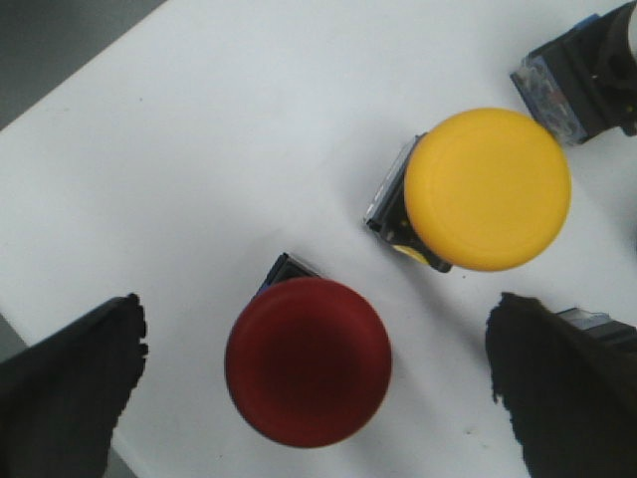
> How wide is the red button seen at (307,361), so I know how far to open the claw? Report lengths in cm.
3.8
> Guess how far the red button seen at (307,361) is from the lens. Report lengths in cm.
10.9
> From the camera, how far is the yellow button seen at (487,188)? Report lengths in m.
0.112
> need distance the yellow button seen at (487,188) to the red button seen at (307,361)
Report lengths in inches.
2.2
